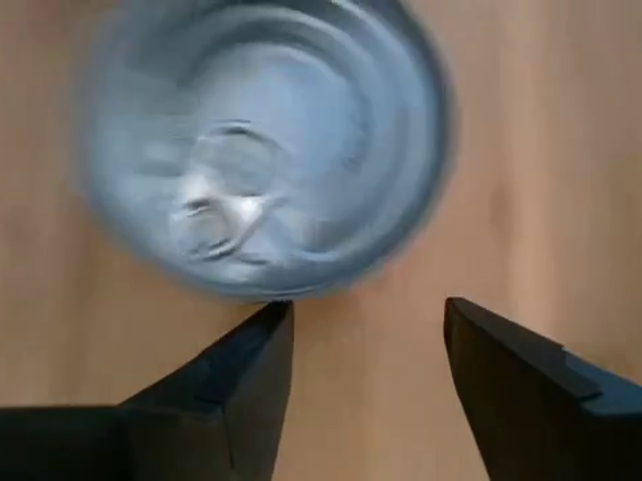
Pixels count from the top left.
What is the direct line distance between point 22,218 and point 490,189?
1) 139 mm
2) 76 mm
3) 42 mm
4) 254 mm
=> 1
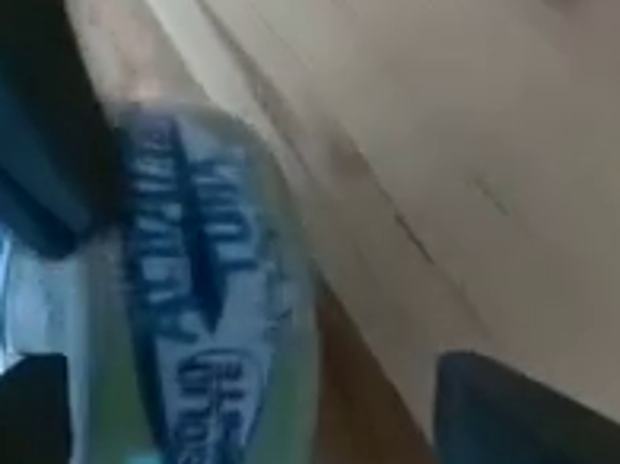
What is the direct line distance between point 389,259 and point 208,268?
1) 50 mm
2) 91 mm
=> 1
